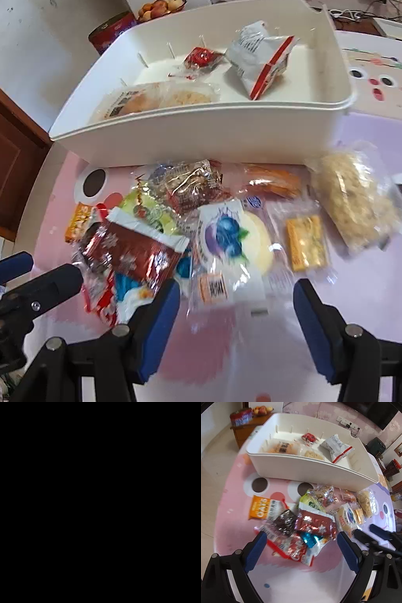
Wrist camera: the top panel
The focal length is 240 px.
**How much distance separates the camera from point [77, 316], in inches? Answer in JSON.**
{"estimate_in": 9}

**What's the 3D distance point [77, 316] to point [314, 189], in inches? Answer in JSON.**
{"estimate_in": 11}

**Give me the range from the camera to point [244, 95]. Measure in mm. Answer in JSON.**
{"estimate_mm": 272}

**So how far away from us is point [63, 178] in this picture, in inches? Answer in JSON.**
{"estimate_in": 13}

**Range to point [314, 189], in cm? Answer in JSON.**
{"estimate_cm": 18}

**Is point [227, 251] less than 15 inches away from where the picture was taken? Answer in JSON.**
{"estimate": true}

